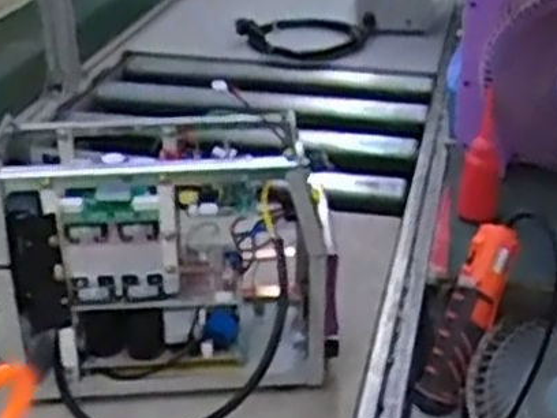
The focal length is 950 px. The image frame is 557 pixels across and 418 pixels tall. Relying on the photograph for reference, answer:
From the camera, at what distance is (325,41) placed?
1.985 meters

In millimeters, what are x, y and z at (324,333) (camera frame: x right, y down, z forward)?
(44, 120, 910)

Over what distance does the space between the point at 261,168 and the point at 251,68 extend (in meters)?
1.101

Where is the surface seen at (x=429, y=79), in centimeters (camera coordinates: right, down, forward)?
(29.5, -25.2, 185.3)

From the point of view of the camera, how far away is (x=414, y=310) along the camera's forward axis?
1064 mm

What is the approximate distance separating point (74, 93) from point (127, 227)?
92.4 centimetres

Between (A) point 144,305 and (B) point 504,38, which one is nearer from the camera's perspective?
(A) point 144,305

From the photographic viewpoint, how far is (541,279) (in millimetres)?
994

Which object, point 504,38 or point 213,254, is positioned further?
point 504,38

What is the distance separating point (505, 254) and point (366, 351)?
18.3 cm

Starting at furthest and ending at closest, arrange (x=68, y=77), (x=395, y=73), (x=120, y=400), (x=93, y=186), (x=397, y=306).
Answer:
(x=395, y=73), (x=68, y=77), (x=397, y=306), (x=120, y=400), (x=93, y=186)

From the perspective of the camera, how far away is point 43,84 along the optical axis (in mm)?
1676

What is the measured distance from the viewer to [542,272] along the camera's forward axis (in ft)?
3.239

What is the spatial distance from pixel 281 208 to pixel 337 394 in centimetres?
20.3

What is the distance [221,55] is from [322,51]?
215 millimetres

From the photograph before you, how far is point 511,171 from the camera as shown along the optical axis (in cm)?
126.5

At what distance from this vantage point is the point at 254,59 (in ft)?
6.196

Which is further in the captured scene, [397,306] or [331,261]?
[397,306]

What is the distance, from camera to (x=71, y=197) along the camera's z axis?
2.807 ft

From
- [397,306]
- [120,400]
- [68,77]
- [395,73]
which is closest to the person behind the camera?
[120,400]

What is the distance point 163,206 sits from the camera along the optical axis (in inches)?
33.42

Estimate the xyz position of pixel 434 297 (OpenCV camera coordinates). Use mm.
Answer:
(182, 102, 1099)

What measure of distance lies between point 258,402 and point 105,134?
0.297 m
